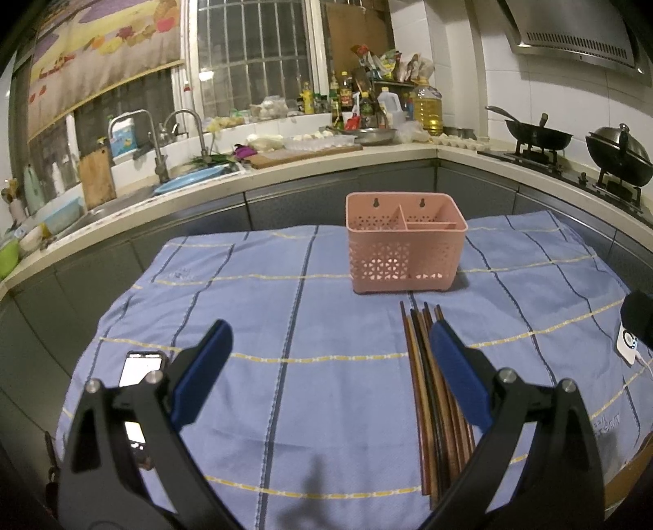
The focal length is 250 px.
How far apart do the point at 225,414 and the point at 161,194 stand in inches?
27.97

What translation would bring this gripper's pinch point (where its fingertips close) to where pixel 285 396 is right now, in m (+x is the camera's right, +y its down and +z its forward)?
(-0.047, 0.111, 0.102)

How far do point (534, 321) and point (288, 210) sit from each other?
68.0 centimetres

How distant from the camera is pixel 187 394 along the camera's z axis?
67mm

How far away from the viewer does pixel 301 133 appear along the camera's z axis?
3.749ft

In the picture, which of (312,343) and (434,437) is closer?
(434,437)

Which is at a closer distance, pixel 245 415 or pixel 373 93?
pixel 245 415

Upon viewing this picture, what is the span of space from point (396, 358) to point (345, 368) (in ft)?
0.197

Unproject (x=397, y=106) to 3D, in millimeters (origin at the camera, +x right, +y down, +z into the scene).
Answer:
(327, -742, 1040)

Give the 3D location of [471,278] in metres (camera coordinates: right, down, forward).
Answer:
(0.231, 0.033, 0.365)

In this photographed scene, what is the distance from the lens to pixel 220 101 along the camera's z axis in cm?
106.5

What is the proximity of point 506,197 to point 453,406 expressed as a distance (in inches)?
29.53

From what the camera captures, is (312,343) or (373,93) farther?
(373,93)

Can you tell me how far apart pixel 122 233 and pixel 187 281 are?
0.394 m

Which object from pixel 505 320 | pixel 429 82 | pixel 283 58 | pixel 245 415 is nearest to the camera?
pixel 245 415

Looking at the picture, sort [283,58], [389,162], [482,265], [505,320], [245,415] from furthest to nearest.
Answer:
[283,58], [389,162], [482,265], [505,320], [245,415]

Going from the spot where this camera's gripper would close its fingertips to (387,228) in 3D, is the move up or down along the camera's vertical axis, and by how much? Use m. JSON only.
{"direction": "up", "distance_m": 0.082}

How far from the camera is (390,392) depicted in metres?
0.231

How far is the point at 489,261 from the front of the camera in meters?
0.400

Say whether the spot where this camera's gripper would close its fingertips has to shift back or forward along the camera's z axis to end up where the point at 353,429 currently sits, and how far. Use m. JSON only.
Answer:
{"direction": "forward", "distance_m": 0.070}

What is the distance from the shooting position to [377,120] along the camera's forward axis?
110.8 centimetres

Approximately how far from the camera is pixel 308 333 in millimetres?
306

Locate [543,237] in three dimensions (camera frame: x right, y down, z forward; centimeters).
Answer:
(49.9, -4.9, 43.3)

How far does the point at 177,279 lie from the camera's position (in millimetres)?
408

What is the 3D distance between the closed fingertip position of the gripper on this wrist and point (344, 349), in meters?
0.169

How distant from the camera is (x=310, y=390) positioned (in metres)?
0.239

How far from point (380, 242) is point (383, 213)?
0.296 ft
